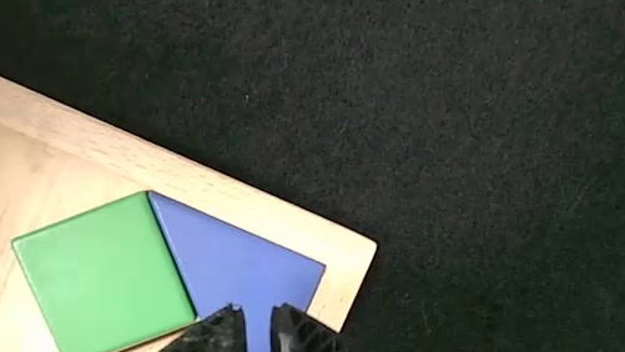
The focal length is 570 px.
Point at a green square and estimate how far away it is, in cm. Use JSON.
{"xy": [100, 268], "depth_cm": 14.3}
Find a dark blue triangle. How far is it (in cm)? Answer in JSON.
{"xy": [227, 265], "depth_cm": 14.7}
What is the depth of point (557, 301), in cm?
15.7
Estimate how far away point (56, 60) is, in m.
0.146
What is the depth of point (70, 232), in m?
0.142
